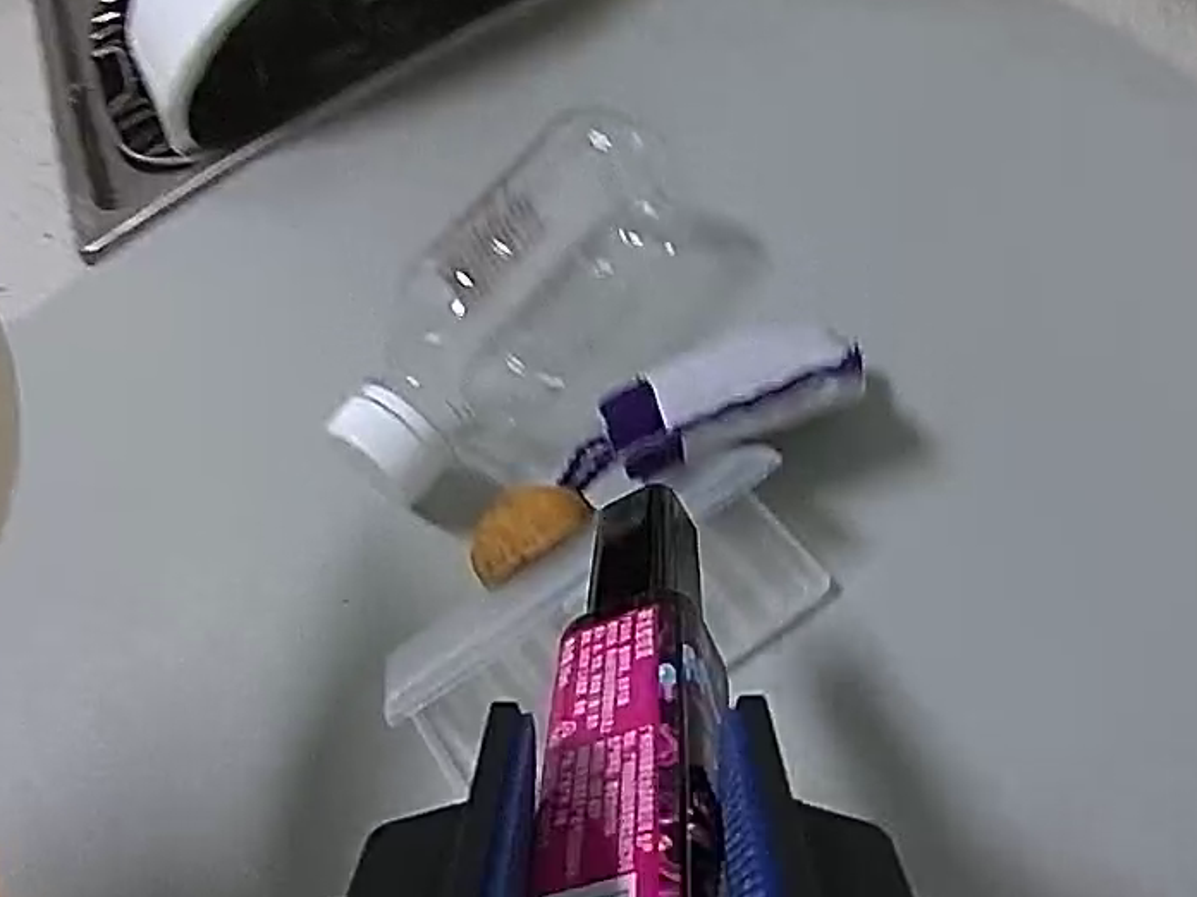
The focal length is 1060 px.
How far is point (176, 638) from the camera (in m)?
0.30
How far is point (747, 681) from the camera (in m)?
0.26
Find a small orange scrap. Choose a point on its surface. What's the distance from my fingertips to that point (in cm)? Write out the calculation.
Where the fingertips would meet: pixel (626, 768), depth ~ 12.9 cm
Small orange scrap: pixel (525, 533), depth ~ 26.5 cm
Forward = object depth - fingertip depth = 26.5 - 12.9 = 13.6 cm
Right of the fingertips ~ -2.4 cm
Down from the fingertips ~ -2.2 cm
Straight-line distance = sqrt(forward**2 + right**2 + down**2) = sqrt(13.6**2 + (-2.4)**2 + (-2.2)**2) = 14.0 cm
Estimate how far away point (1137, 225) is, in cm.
31.4
